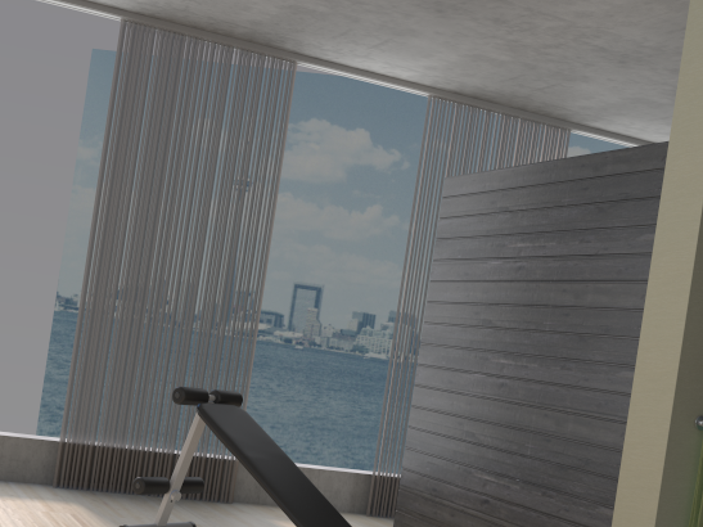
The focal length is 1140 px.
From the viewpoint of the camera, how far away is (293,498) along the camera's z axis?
4.86 meters

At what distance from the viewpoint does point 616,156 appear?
5521mm

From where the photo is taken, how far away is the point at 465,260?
6.59 m

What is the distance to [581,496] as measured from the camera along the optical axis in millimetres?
5288

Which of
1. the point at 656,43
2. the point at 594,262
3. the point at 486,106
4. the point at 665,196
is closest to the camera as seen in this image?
the point at 665,196

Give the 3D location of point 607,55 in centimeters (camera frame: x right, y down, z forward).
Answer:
(134, -109, 624)

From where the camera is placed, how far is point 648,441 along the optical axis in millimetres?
3660

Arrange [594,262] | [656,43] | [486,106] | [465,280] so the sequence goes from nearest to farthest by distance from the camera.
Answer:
[594,262]
[656,43]
[465,280]
[486,106]

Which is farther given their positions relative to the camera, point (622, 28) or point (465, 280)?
point (465, 280)

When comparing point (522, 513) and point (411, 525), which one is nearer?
point (522, 513)

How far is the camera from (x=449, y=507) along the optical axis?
629 cm

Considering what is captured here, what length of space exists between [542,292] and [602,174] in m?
0.67

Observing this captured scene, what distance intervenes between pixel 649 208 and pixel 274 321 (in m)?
31.4

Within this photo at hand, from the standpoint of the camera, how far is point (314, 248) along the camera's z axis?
120ft

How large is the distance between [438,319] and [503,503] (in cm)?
130

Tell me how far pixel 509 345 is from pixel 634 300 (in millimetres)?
964

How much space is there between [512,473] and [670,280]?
7.66ft

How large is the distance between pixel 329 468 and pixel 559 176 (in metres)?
2.54

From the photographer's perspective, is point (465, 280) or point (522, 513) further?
point (465, 280)

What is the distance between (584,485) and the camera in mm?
5285

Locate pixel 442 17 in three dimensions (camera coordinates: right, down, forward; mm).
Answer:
(455, -1239, 5937)

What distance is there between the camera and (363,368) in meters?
36.0

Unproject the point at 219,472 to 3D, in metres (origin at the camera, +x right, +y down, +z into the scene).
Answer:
(-0.80, 1.27, 6.81)
